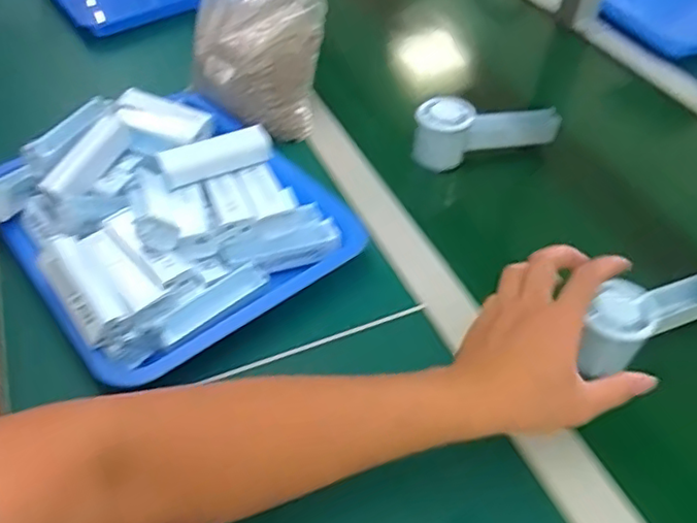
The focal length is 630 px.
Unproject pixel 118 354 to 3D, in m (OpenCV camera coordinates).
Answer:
(-0.179, 0.072, 0.477)

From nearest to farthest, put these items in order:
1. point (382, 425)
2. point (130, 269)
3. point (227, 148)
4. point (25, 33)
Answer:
point (382, 425), point (130, 269), point (227, 148), point (25, 33)

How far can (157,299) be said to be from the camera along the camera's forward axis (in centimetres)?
48.1

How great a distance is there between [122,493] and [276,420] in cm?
9.2

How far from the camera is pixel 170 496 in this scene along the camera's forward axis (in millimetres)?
337

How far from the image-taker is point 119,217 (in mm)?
540

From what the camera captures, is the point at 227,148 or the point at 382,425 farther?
the point at 227,148

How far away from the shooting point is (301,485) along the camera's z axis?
1.237 feet

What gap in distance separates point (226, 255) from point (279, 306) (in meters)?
0.07

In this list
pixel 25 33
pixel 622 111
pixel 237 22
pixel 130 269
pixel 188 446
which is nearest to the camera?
pixel 188 446

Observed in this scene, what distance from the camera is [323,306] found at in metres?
0.55

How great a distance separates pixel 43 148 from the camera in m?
0.56

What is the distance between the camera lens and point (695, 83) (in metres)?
0.82

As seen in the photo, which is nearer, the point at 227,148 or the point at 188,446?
the point at 188,446

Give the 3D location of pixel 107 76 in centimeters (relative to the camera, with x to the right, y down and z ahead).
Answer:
(-36.0, -27.5, 91.3)

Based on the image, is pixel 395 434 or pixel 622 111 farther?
pixel 622 111

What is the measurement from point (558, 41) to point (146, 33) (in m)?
0.62

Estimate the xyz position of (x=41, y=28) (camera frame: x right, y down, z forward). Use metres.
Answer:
(-0.476, -0.361, 0.941)

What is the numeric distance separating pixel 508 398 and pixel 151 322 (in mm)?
274

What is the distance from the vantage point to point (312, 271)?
537 millimetres

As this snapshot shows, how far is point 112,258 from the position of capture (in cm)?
51.1

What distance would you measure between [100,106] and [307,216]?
246 millimetres

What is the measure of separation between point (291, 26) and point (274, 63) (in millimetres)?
41
